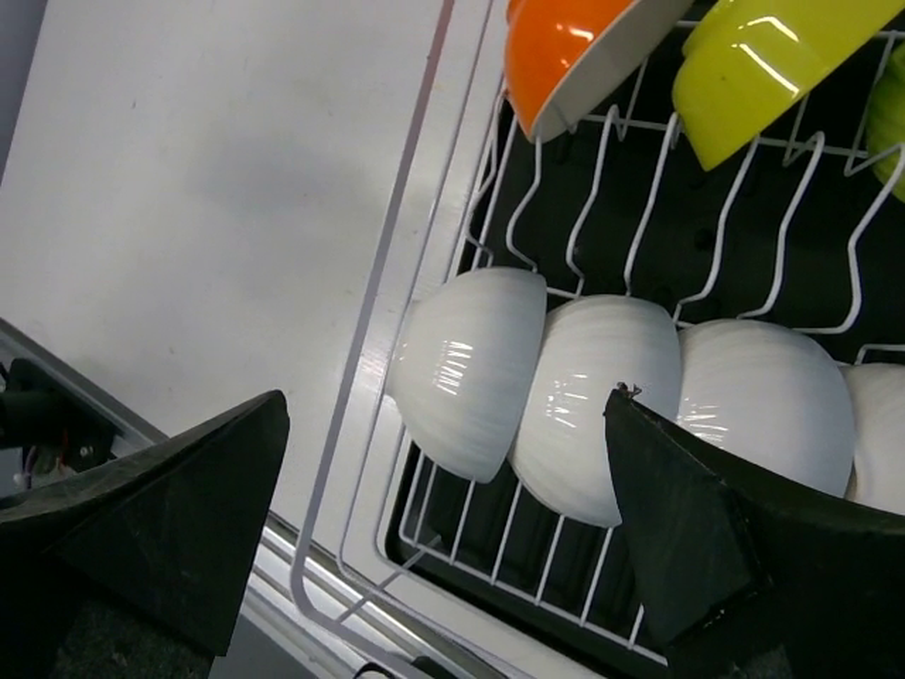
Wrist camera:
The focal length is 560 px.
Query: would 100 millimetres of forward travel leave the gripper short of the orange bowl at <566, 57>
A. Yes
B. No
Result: A. Yes
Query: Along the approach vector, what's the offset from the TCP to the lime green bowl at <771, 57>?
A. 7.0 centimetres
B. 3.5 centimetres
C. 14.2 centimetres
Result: C. 14.2 centimetres
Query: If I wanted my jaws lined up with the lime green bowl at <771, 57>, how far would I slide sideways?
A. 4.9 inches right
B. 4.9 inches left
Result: A. 4.9 inches right
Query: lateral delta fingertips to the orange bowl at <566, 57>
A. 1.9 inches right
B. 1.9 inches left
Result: A. 1.9 inches right
